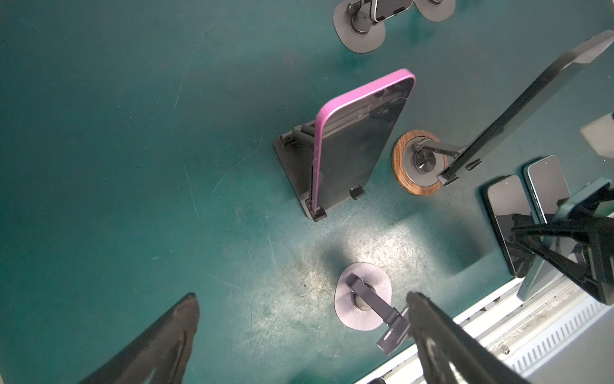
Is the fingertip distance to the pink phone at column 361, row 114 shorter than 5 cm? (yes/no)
No.
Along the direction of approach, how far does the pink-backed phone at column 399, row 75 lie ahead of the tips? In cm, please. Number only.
8.5
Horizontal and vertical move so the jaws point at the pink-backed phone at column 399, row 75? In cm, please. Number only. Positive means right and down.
6.1, -8.5
